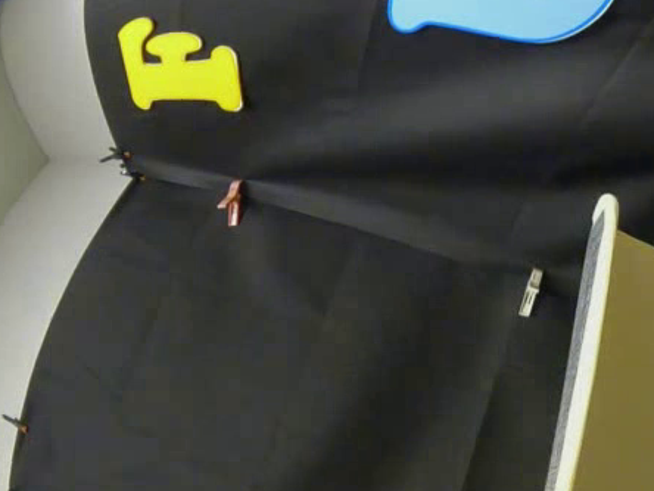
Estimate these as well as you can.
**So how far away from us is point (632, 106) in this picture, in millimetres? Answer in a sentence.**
That's 626 mm.

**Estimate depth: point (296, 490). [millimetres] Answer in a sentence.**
Its depth is about 773 mm.

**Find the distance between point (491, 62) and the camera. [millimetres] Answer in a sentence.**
The depth is 695 mm.

